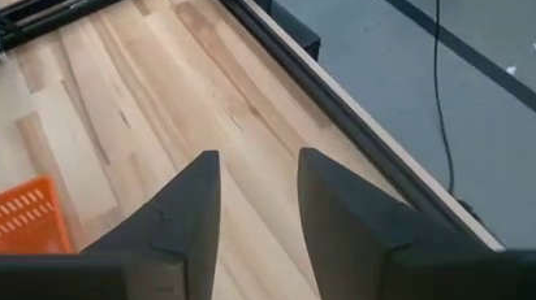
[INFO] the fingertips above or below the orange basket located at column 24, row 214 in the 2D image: above
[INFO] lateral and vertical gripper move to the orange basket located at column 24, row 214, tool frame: 0.212 m left / 0.209 m down
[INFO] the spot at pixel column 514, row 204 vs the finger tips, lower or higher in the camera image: lower
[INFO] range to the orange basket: 0.428 m
